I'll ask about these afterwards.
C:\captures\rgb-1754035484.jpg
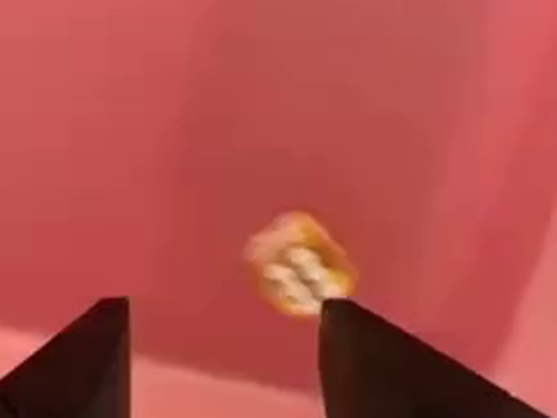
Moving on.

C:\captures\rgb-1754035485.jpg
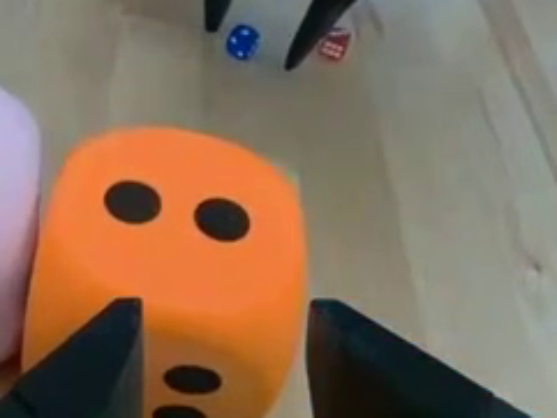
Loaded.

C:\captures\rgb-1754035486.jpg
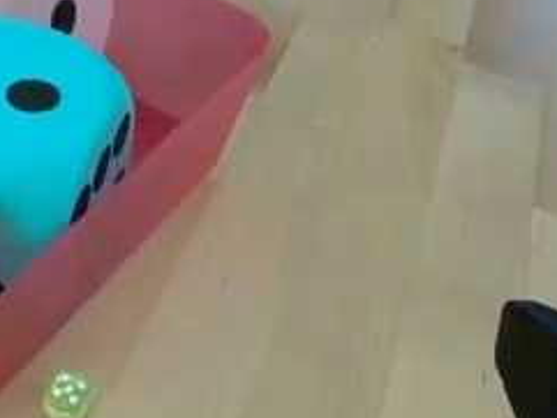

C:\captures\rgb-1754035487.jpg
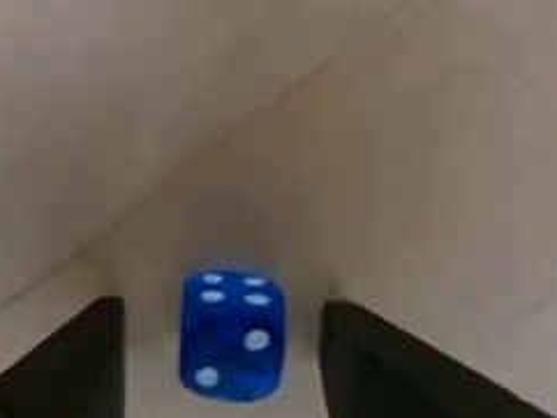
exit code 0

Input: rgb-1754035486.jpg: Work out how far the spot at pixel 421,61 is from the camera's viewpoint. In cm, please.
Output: Roughly 42.8 centimetres from the viewpoint.
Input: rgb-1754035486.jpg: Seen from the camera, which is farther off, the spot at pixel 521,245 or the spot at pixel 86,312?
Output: the spot at pixel 521,245
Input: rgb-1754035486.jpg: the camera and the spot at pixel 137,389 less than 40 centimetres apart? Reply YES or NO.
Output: YES
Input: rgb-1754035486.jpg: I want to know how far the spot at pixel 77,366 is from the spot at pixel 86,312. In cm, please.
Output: approx 2.3 centimetres
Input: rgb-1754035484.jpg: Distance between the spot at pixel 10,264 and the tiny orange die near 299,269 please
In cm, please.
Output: About 6.2 centimetres.
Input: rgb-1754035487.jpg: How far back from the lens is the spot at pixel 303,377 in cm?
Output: Maybe 12.5 centimetres.
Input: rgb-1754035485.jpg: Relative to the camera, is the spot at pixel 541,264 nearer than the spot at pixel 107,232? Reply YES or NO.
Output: NO
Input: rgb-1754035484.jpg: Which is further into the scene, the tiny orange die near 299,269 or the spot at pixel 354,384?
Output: The tiny orange die near 299,269, by depth.
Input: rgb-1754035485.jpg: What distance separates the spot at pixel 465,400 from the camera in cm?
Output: Around 7.8 centimetres.
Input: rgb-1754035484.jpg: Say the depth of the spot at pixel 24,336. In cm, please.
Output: Estimated at 16.1 centimetres.
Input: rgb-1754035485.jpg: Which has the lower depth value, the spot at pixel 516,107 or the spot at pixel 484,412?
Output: The nearer one is the spot at pixel 484,412.
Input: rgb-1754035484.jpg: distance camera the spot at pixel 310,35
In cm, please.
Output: It's about 15.0 centimetres away.
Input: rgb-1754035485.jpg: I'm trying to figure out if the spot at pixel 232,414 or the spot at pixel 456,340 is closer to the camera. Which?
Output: The spot at pixel 232,414 is the nearer one.
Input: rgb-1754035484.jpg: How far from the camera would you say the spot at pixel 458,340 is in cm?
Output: About 16.8 centimetres from the camera.
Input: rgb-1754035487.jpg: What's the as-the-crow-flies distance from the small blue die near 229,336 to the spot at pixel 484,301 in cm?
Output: Around 4.5 centimetres.
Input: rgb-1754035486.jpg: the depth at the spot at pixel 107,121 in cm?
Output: Approximately 23.0 centimetres.
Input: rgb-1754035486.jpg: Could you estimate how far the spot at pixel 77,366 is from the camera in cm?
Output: 26.5 centimetres or so.
